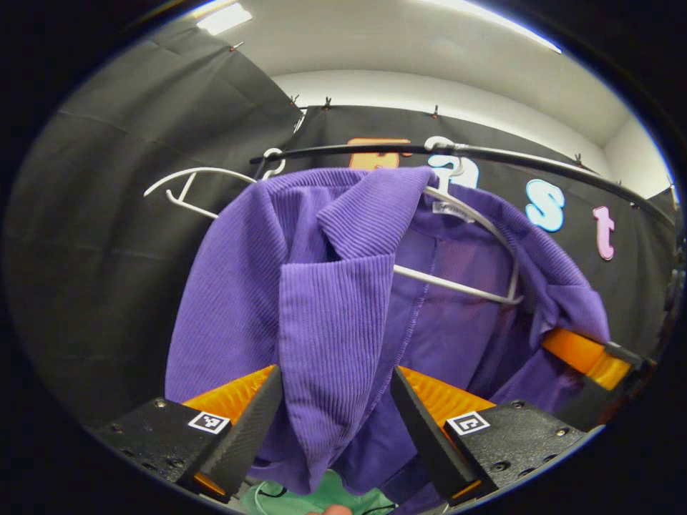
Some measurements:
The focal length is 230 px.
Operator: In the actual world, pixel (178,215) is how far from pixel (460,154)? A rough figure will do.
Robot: Straight line: 746 millimetres.
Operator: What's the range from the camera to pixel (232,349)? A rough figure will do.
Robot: The camera is 179 millimetres from pixel (232,349).
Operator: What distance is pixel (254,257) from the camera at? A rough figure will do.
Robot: The depth is 191 millimetres.
